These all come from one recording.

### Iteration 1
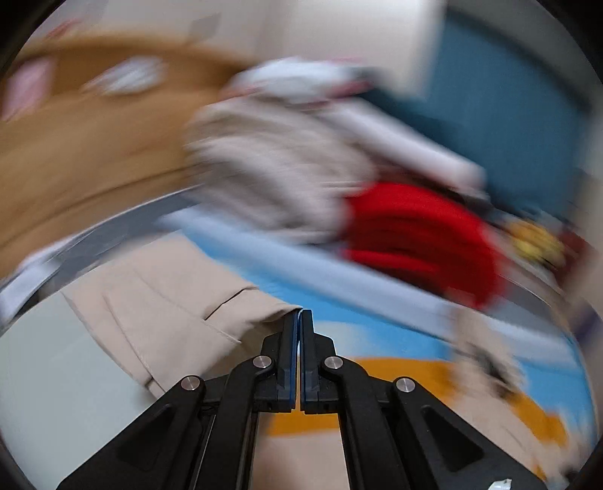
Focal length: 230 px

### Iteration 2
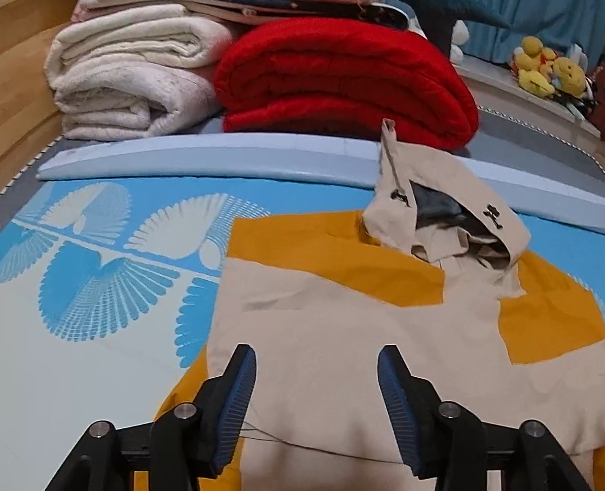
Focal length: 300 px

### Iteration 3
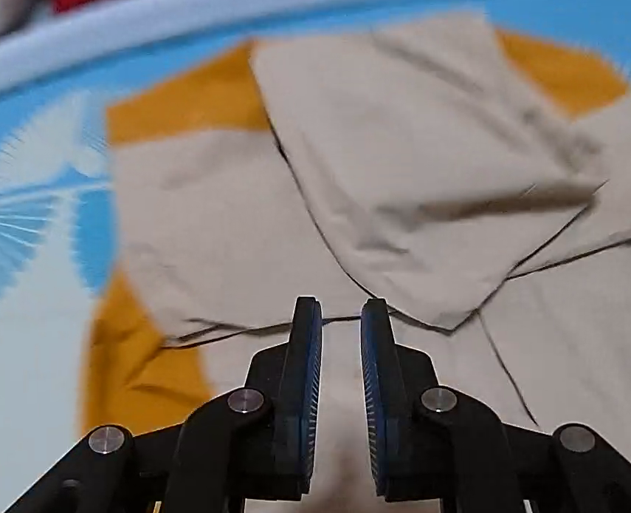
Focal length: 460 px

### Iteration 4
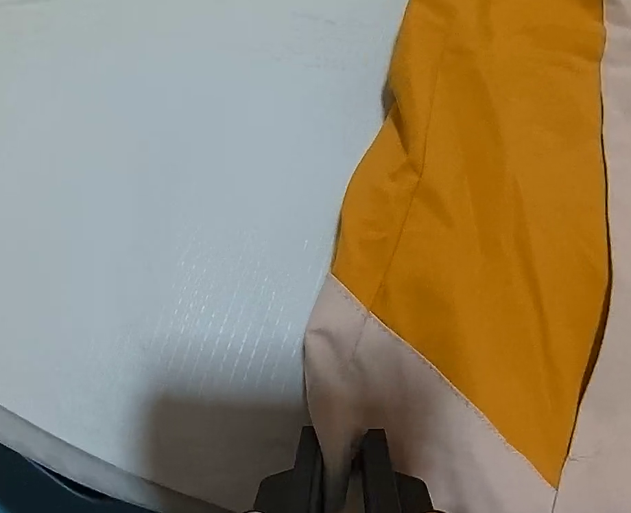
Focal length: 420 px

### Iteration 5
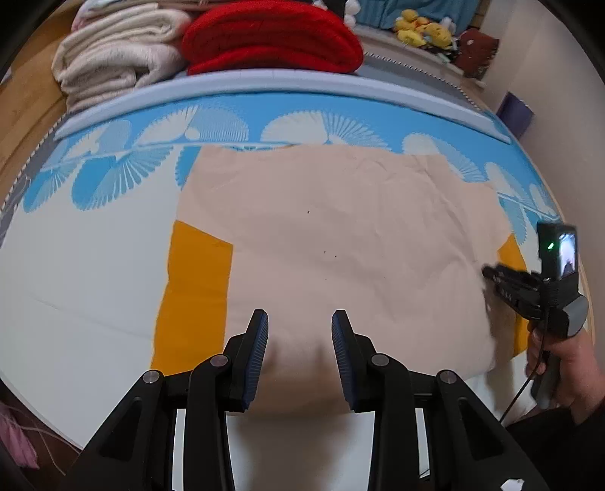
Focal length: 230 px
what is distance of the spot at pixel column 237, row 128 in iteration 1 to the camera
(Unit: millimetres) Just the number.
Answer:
663
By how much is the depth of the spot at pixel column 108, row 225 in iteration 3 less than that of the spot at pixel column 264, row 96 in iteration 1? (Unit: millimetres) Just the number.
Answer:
198
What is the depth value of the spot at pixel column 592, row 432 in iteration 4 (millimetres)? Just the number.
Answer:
123
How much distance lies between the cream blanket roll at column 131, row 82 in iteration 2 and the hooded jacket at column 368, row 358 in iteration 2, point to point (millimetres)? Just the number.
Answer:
710
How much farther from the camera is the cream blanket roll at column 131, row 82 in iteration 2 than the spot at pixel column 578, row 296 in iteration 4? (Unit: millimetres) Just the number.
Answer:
402
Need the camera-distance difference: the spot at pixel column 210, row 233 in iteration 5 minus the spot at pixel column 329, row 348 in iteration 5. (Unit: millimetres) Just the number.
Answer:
44
